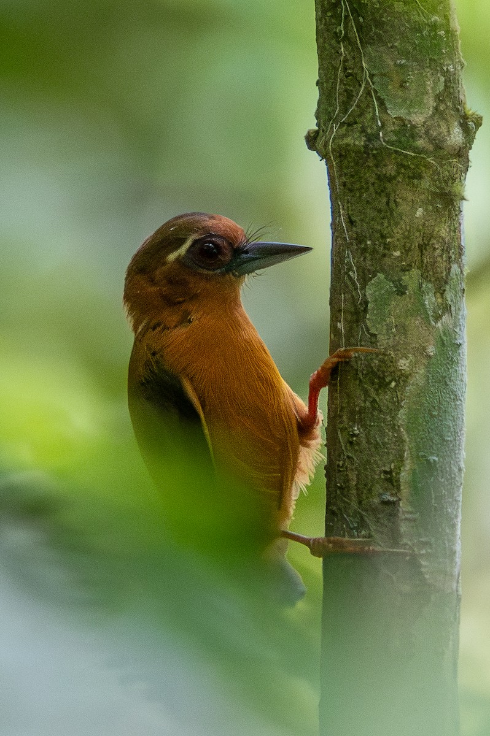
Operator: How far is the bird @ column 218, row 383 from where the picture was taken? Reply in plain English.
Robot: The depth is 21.4 cm.
